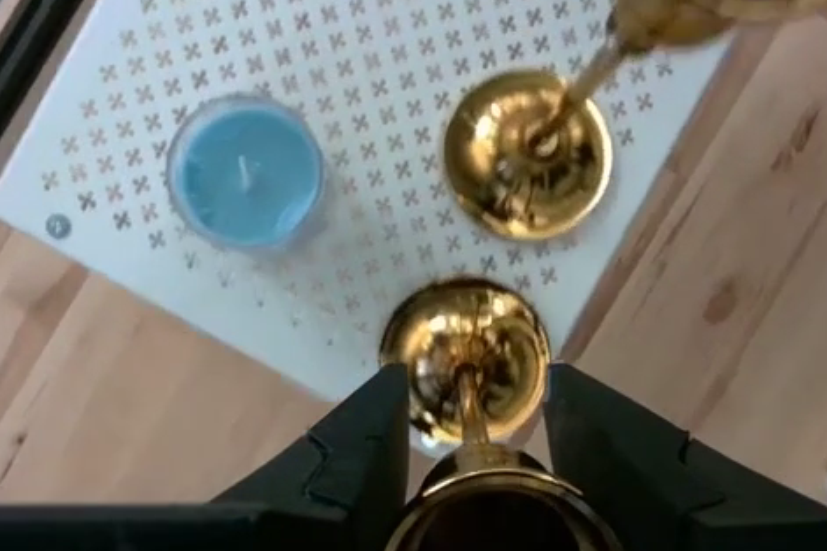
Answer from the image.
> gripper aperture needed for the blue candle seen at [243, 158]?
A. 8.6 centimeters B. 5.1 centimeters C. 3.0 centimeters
B
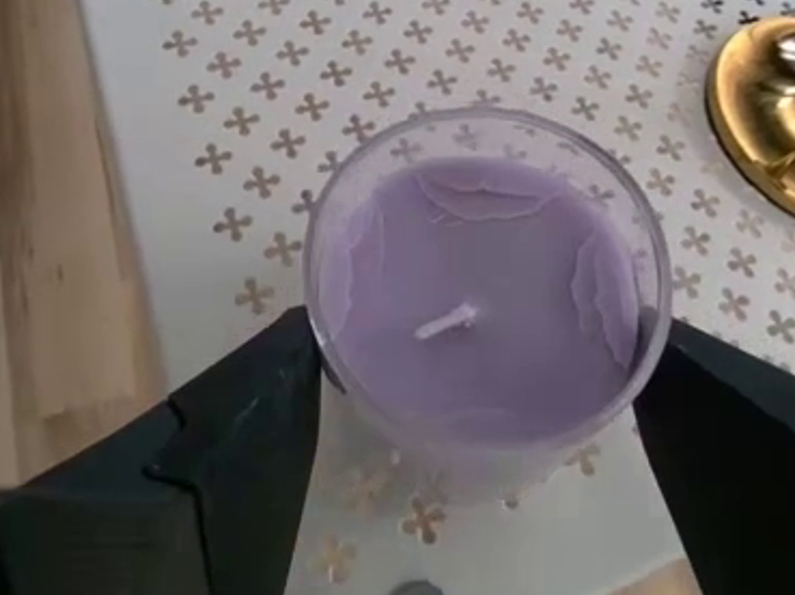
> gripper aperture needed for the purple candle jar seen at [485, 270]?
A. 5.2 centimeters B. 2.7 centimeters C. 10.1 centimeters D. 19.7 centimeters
A
